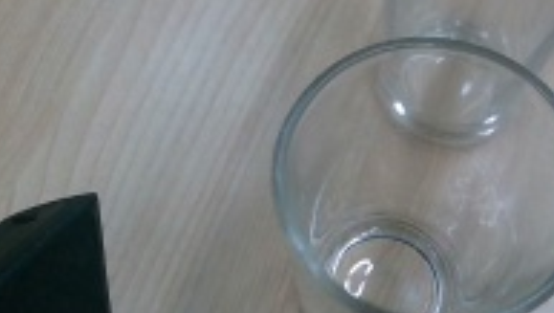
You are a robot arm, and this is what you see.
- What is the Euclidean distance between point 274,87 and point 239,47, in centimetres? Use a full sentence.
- The 3D distance between point 274,87 and point 239,47 comes to 2.4 cm.
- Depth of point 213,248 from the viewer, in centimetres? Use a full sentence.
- The range from the camera to point 213,248 is 23.0 cm.
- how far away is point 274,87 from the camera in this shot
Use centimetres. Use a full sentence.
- The z-distance from the camera to point 274,87 is 25.6 cm.
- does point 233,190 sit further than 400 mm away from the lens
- Nope
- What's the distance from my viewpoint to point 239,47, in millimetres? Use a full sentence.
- Point 239,47 is at a depth of 265 mm.
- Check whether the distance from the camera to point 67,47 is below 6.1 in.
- Nope
